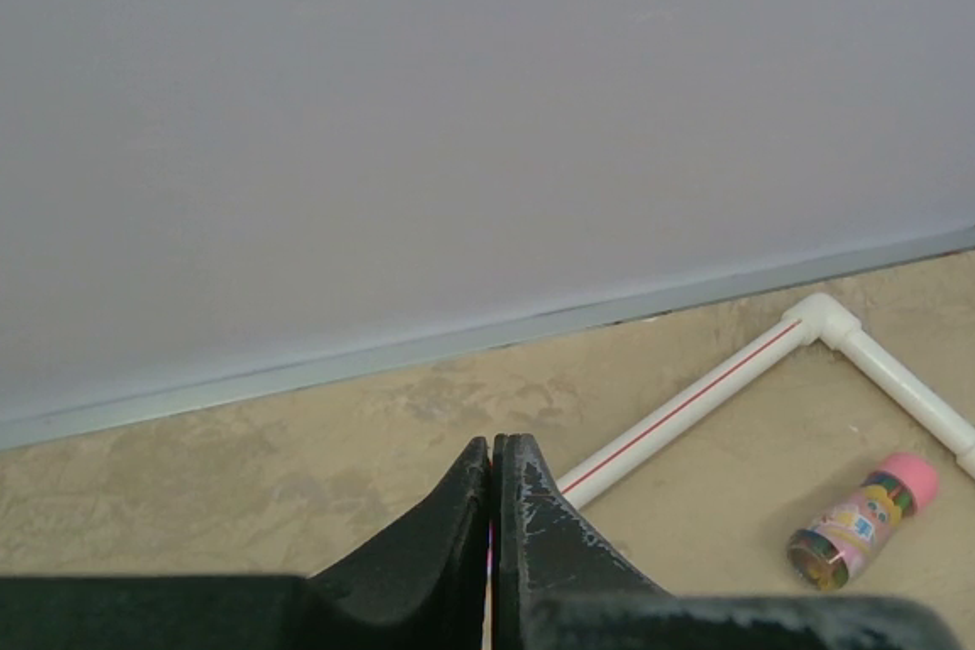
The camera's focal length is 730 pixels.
The direct distance between the pink cap at (x=904, y=466) and the pink-capped bottle at (x=835, y=547) works out to 9.8 cm.
The estimated width of the pink-capped bottle is 3.6 cm.
